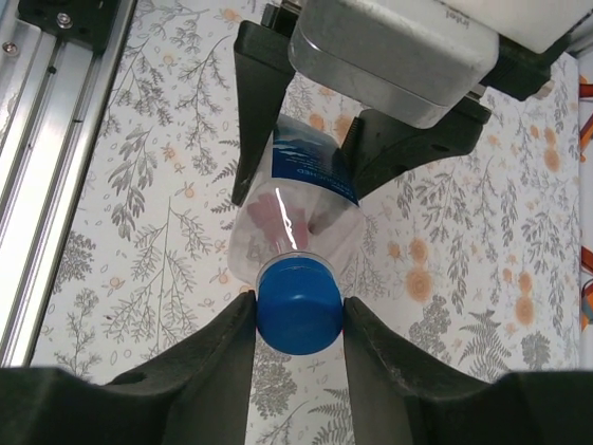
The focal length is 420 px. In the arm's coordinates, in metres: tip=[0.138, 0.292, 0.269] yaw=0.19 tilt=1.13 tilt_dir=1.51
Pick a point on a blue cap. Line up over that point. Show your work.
Blue cap: at (298, 293)
Going straight down, the gripper lands at: (299, 305)
Offset right in the image ≈ -0.006 m
Offset up in the image ≈ 0.003 m
Image right, in the arm's axes = (cos(yaw), sin(yaw)) = (cos(0.19), sin(0.19)) = (0.982, 0.189)
Image up, in the arm's axes = (-sin(yaw), cos(yaw)) = (-0.189, 0.982)
Move = offset right · image right + offset up · image up = -0.006 · (0.982, 0.189) + 0.003 · (-0.189, 0.982) = (-0.006, 0.002) m
Goal = tip + move = (0.138, 0.292) + (-0.006, 0.002) = (0.132, 0.294) m
Distance to move = √((-0.006)² + 0.002²) = 0.006 m
Already lined up (within 0.02 m)? 0.006 < 0.02, so yes
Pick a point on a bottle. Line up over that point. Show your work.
Bottle: at (298, 224)
Going straight down, the gripper lands at: (299, 305)
Offset right in the image ≈ 0.003 m
Offset up in the image ≈ 0.033 m
Image right, in the arm's axes = (cos(yaw), sin(yaw)) = (cos(0.19), sin(0.19)) = (0.982, 0.189)
Image up, in the arm's axes = (-sin(yaw), cos(yaw)) = (-0.189, 0.982)
Move = offset right · image right + offset up · image up = 0.003 · (0.982, 0.189) + 0.033 · (-0.189, 0.982) = (-0.003, 0.033) m
Goal = tip + move = (0.138, 0.292) + (-0.003, 0.033) = (0.135, 0.325) m
Distance to move = √((-0.003)² + 0.033²) = 0.033 m
Already lined up (within 0.02 m)? 0.033 ≥ 0.02, so no
